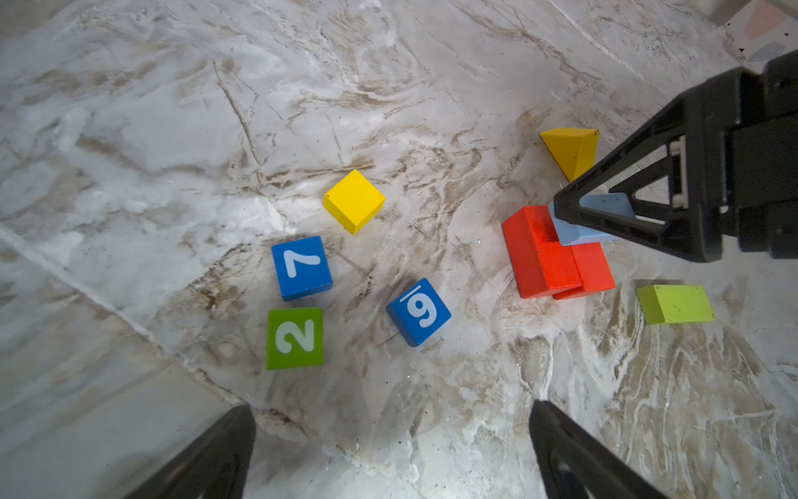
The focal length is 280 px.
If this image loads line by line from the bottom up, which of the yellow block @ [353, 200] or the green cube @ [295, 340] appears on screen first? The green cube
Turning the photo 90 degrees so its left edge becomes the bottom, would the green cube @ [295, 340] be above or below the gripper? Below
Reading the image line by line, starting at the top like a page of text, which of the yellow block @ [353, 200] or the green cube @ [295, 340] comes later? The green cube
